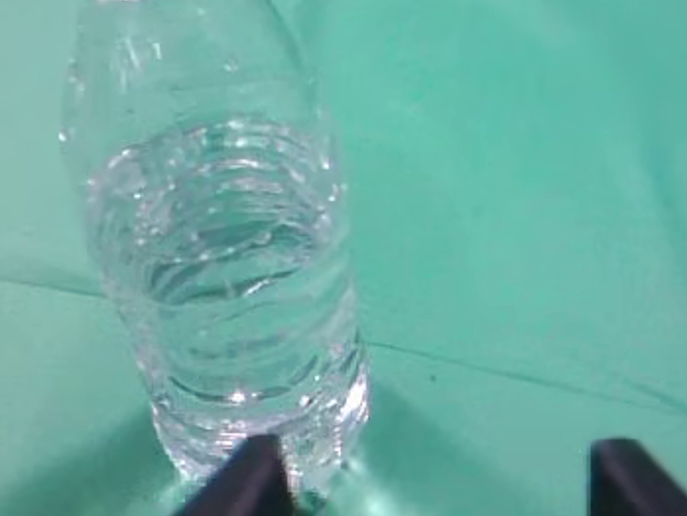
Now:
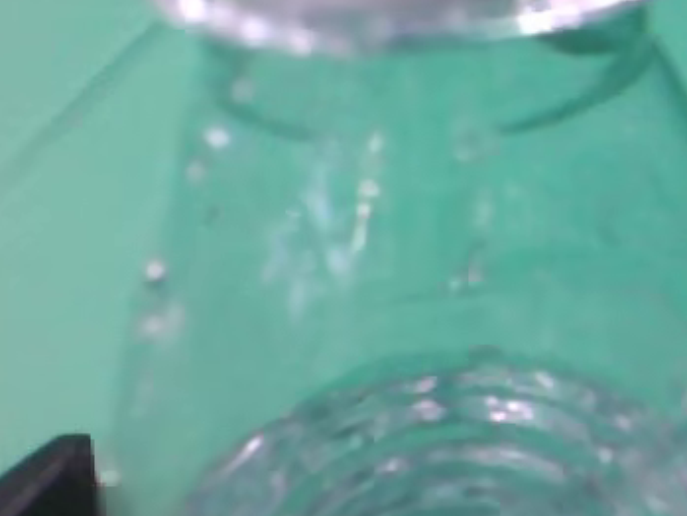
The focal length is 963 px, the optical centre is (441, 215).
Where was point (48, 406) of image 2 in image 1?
[9, 167]
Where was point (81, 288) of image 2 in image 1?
[27, 88]
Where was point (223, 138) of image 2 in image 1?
out of view
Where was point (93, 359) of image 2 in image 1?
[39, 137]
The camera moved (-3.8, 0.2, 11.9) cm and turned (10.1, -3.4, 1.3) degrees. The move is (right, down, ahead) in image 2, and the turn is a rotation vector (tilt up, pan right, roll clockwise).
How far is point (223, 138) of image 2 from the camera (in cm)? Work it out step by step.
In image 1: out of view, so can't triangulate
Estimated depth ≈ 34.3 cm
